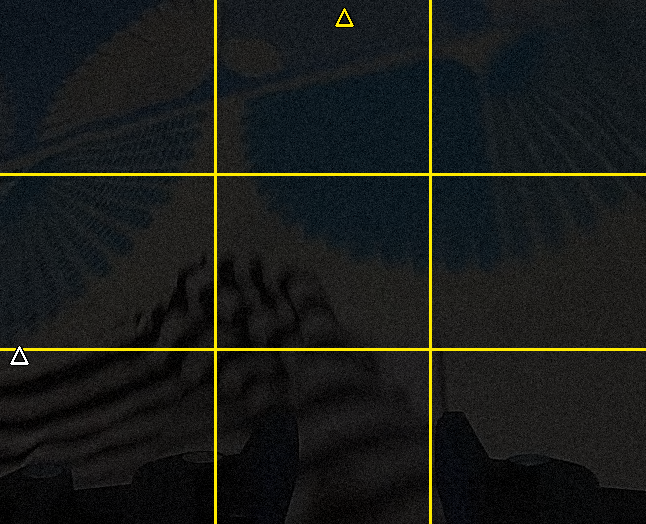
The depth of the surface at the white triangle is 341 mm.
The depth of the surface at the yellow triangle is 436 mm.
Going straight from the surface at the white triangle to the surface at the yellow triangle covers 274 mm.
